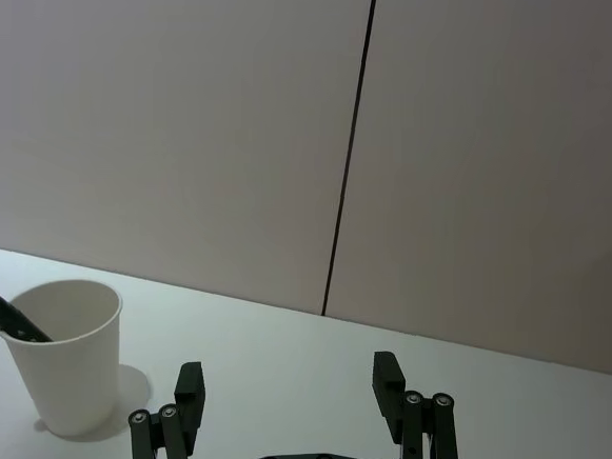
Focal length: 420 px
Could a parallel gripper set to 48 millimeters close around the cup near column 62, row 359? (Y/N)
N
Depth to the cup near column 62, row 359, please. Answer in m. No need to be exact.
about 0.30 meters
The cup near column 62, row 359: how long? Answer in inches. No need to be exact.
about 5 inches
